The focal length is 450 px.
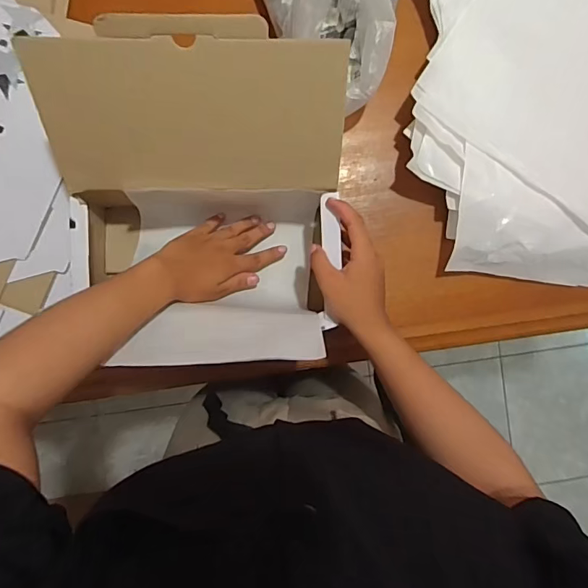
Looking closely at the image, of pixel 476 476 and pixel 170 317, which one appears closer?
pixel 476 476

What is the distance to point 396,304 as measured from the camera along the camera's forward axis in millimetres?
575

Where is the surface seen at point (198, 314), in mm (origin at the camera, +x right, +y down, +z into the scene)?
(-103, 22, 488)

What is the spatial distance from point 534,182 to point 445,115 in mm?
140

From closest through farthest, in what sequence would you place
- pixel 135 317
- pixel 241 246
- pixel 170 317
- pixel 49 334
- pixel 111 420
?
1. pixel 49 334
2. pixel 135 317
3. pixel 170 317
4. pixel 241 246
5. pixel 111 420

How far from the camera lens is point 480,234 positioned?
53.4 centimetres

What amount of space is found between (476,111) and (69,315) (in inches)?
19.93

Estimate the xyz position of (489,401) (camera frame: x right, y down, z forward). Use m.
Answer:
(0.592, 0.325, 1.370)

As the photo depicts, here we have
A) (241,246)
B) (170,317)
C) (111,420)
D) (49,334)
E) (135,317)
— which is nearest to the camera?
(49,334)

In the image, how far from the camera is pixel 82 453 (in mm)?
1331

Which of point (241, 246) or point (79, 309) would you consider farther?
point (241, 246)

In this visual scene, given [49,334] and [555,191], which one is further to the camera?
[555,191]

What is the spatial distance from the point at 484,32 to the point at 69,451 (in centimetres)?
141.9

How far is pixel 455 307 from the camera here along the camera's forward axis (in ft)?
1.920

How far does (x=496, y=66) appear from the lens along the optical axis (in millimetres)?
553

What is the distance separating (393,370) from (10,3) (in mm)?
598

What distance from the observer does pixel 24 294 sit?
0.556 metres

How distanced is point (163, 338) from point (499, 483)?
336 millimetres

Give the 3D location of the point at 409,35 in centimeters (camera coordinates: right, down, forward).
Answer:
(14.8, -33.2, 56.3)

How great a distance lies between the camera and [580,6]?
21.55 inches

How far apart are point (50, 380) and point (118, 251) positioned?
0.811 feet

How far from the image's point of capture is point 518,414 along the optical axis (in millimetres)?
1392

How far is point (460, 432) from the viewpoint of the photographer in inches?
16.26
